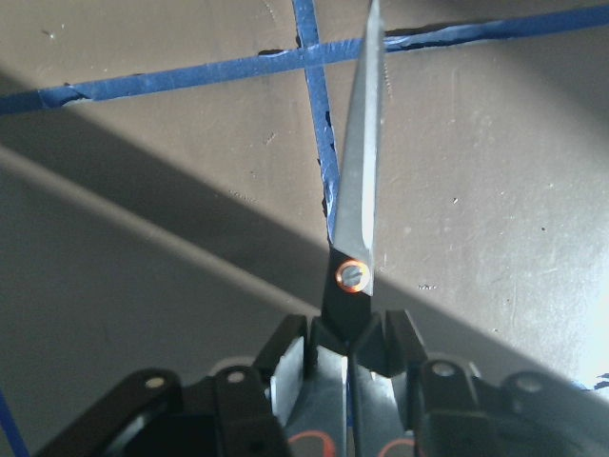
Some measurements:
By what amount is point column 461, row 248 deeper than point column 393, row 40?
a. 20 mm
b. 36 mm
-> b. 36 mm
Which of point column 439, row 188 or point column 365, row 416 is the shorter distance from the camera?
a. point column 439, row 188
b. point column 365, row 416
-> b. point column 365, row 416
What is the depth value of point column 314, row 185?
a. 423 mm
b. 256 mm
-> b. 256 mm
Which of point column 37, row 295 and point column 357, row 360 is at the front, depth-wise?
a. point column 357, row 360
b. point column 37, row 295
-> a. point column 357, row 360
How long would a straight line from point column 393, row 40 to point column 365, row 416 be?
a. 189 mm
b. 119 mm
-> a. 189 mm
